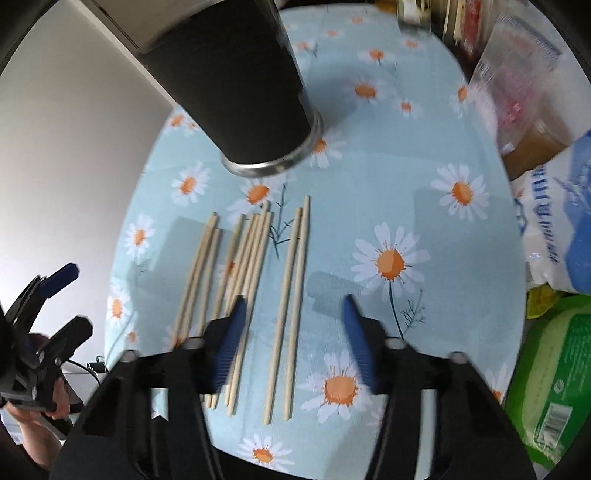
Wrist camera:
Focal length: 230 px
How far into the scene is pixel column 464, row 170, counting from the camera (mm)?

171

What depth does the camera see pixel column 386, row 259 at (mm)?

175

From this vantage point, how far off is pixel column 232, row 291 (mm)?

204

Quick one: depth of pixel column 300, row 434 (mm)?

152

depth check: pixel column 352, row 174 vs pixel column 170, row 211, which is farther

pixel column 170, row 211

